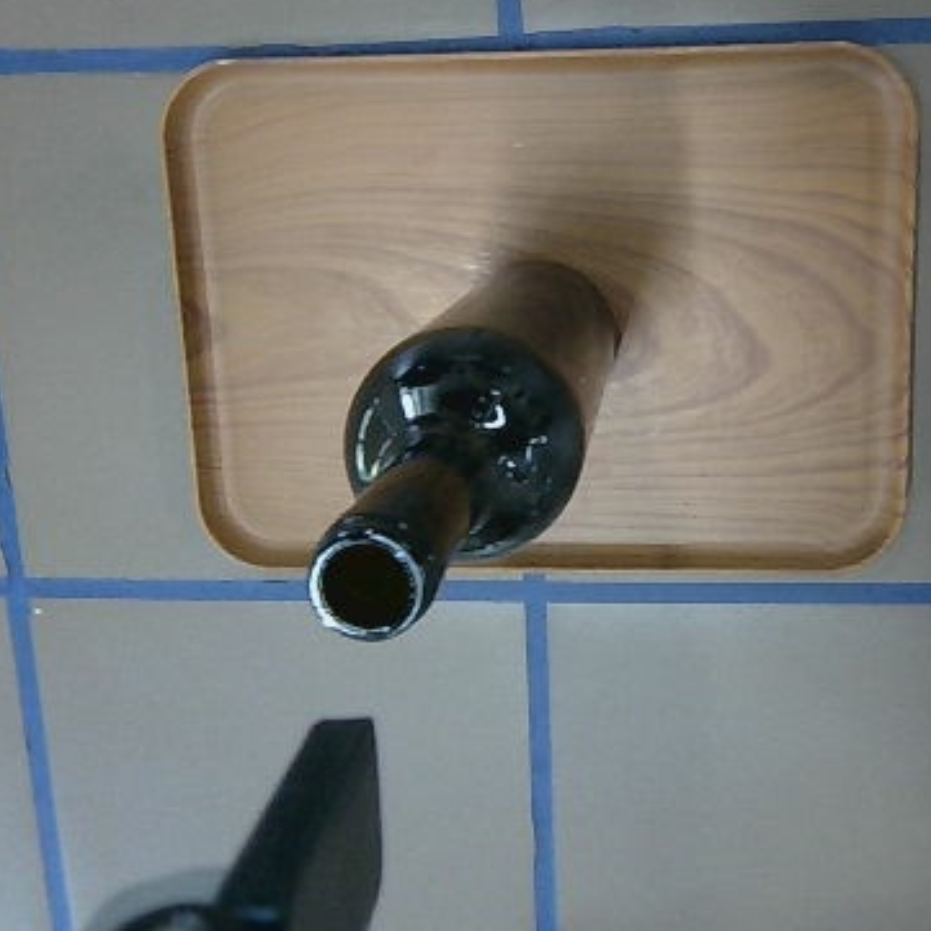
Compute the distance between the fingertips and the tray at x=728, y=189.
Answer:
about 35.2 centimetres
